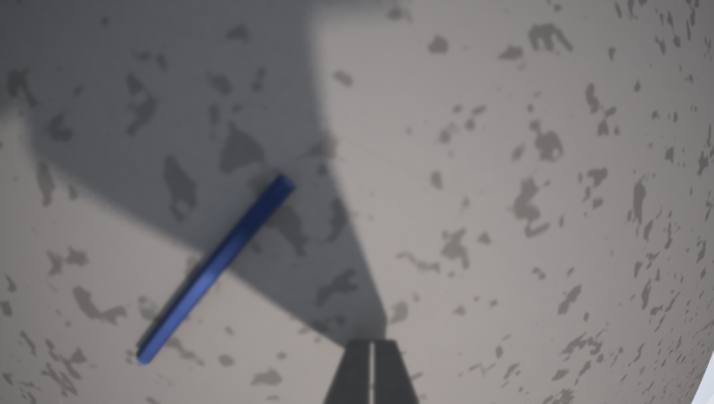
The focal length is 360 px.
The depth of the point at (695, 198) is 4.8 inches.
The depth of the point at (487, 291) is 4.0 inches.
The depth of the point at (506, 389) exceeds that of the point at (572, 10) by 1.5 inches.
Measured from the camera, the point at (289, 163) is 3.1 inches away.
